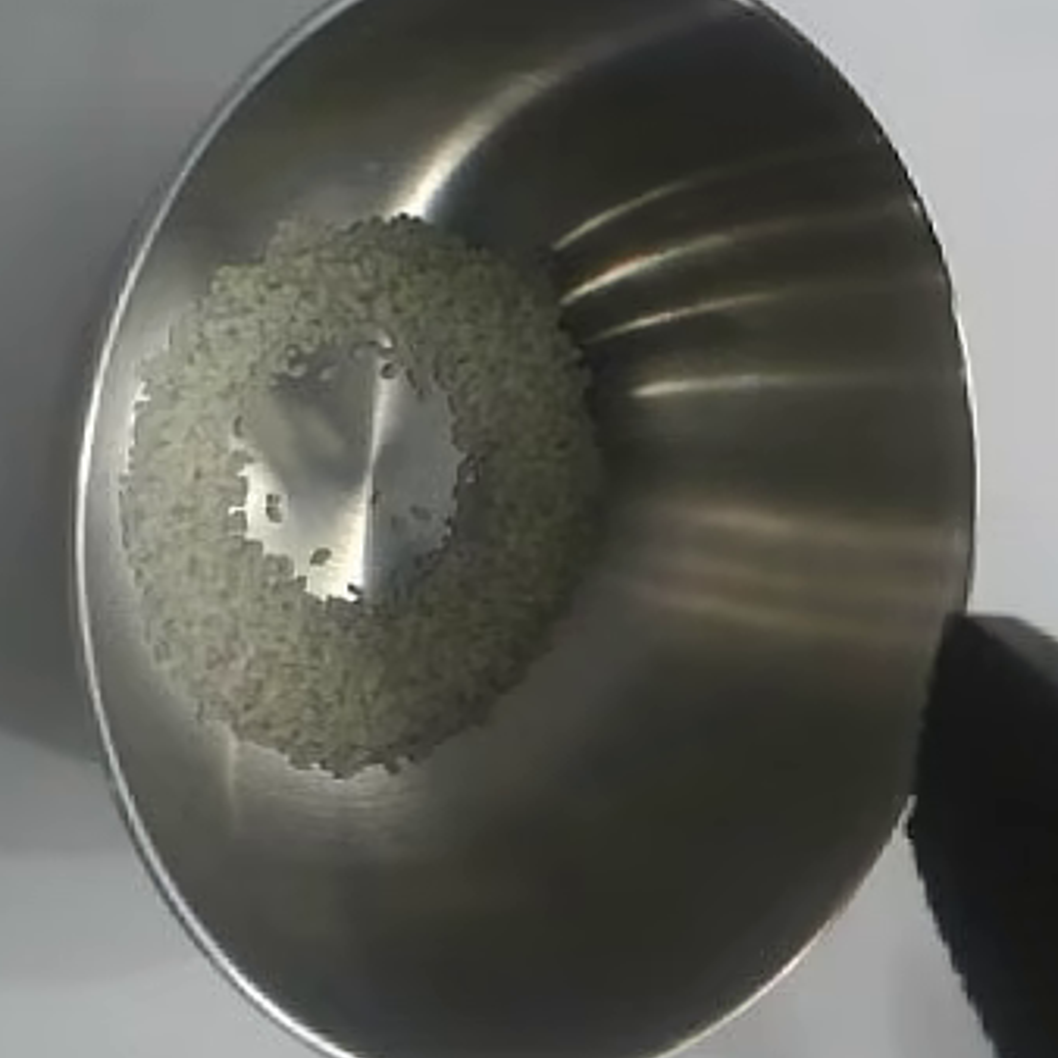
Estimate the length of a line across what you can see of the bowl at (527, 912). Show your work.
Real span ≈ 18.6 cm
Edges: (80, 487), (970, 547)
Span in pixels = √((970 - 80)² + (547 - 487)²) = 892 px
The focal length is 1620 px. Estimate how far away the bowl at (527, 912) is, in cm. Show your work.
Depth = focal length × real span / span in pixels = 1620 × 18.6 / 892 = 33.8 cm
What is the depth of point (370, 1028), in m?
0.267
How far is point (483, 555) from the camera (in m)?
0.386
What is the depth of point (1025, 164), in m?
0.500
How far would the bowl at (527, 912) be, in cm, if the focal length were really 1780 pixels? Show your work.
Depth = focal length × real span / span in pixels = 1780 × 18.6 / 892 = 37.1 cm
